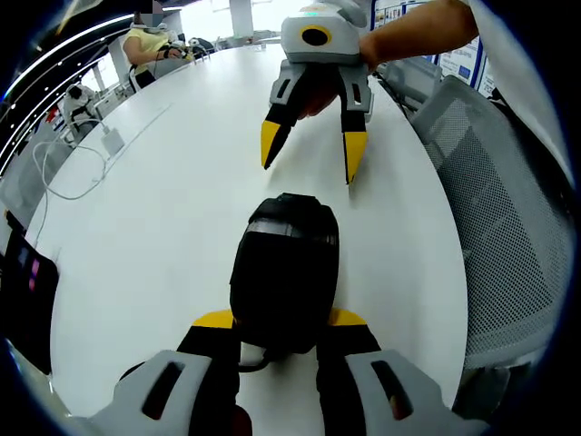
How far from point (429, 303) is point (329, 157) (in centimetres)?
20.7

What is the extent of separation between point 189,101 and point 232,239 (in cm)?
44.5

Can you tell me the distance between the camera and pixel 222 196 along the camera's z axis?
0.204m

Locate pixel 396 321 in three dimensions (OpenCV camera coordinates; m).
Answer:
(0.097, 0.088, 0.131)

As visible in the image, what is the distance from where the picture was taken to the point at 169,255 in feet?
0.548

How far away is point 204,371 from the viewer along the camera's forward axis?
0.049 metres

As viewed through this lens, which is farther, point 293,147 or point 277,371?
point 293,147

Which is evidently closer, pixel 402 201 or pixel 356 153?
pixel 356 153

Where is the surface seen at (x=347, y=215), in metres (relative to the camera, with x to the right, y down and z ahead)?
(0.062, -0.005, 0.187)

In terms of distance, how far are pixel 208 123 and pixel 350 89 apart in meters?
0.257

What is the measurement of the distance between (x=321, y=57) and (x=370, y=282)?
0.714 feet

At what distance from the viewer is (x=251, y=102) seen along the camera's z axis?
33.9 cm

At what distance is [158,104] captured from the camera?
42.3 cm

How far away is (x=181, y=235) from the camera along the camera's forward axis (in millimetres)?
179

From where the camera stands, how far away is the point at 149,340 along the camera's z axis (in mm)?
120

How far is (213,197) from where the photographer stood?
204mm

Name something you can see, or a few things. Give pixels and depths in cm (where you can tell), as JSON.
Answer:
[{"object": "tape measure", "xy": [286, 271], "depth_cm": 6.9}, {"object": "mesh chair", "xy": [495, 191]}]
